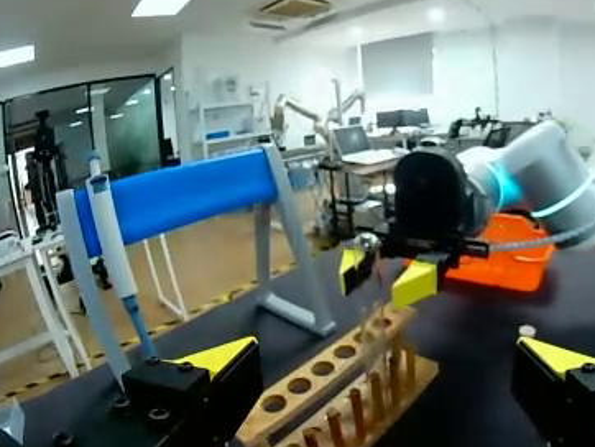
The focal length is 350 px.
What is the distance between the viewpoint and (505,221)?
1.956ft

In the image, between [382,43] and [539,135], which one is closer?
[539,135]

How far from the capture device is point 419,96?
5.45 m

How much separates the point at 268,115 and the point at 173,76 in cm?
167.0

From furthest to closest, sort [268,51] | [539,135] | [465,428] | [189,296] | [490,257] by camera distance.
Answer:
[268,51], [189,296], [490,257], [539,135], [465,428]

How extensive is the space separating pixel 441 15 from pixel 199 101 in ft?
11.81

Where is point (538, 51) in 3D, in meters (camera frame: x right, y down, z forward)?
(3.272, -2.514, 3.653)

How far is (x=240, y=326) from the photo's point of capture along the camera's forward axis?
1.804ft

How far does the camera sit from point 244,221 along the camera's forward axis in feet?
13.55

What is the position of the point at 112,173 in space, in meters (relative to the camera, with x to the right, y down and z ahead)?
(-3.139, -0.781, 5.211)

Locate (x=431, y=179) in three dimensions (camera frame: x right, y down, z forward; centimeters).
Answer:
(12.5, -4.1, 31.0)

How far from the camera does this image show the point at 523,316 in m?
0.43

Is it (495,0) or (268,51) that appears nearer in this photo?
(495,0)

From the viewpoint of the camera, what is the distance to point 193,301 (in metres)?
2.35

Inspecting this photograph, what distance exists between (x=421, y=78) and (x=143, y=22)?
4.47 metres

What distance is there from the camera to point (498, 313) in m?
0.45

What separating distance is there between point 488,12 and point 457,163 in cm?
495.0

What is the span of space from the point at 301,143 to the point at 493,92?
10.294 ft

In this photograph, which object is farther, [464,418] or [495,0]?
[495,0]

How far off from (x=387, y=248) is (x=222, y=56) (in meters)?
5.17

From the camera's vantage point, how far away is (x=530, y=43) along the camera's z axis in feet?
12.17

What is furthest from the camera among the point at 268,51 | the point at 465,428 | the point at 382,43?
the point at 382,43

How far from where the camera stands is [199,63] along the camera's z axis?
4543mm
